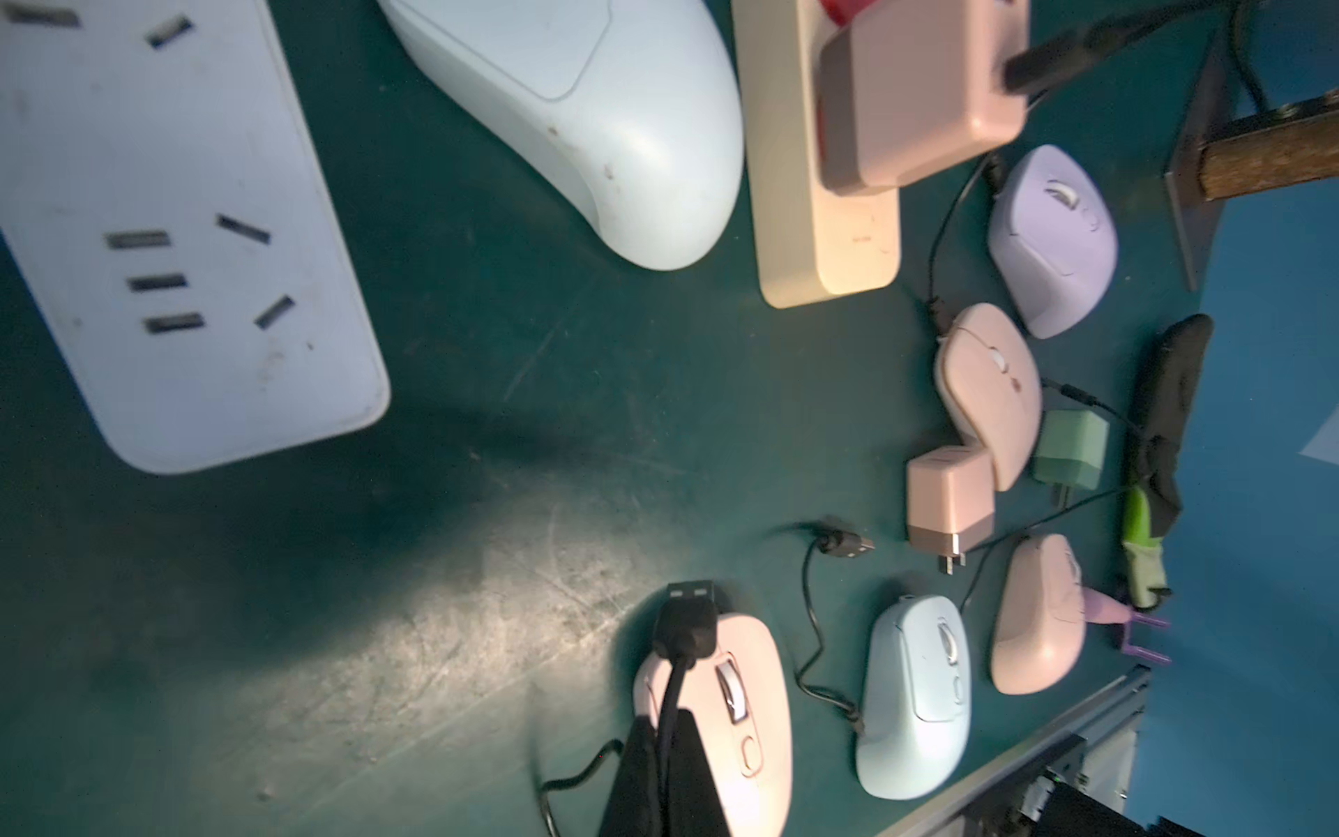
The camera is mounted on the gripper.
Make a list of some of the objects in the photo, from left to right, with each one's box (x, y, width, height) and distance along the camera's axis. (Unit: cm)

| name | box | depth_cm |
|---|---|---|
| white power strip | [0, 0, 390, 474] | 7.8 |
| white computer mouse | [379, 0, 364, 270] | 11.0 |
| white computer mouse | [633, 614, 159, 223] | 16.0 |
| beige power strip | [732, 0, 169, 308] | 15.0 |
| pink charger | [817, 0, 213, 195] | 11.9 |
| white computer mouse | [856, 596, 116, 204] | 22.2 |
| white computer mouse | [934, 303, 108, 189] | 23.2 |
| white computer mouse | [988, 145, 130, 193] | 23.7 |
| white computer mouse | [990, 534, 97, 161] | 29.6 |
| green charger | [1033, 410, 77, 97] | 29.7 |

